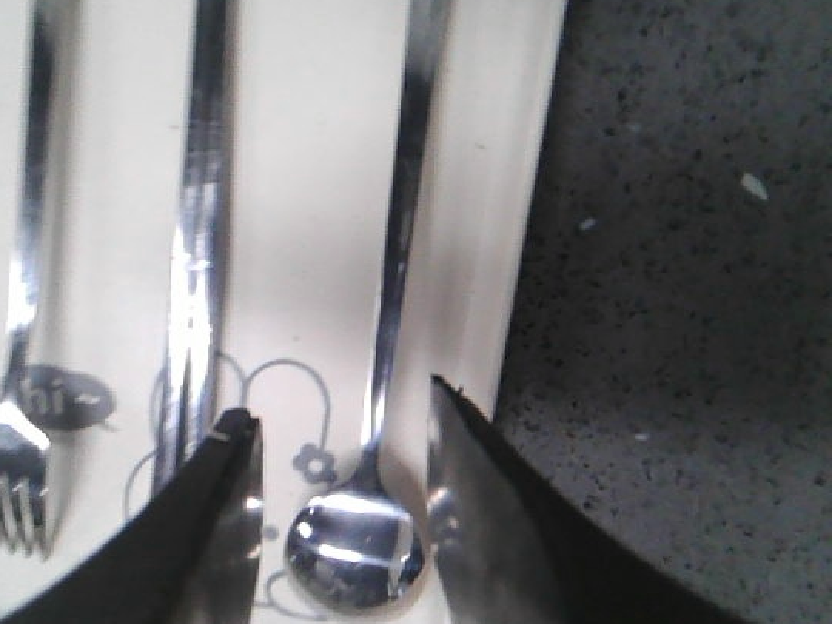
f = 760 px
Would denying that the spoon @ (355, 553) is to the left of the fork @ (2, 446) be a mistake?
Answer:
no
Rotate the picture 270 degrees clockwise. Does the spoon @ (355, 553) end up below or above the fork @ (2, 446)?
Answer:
above
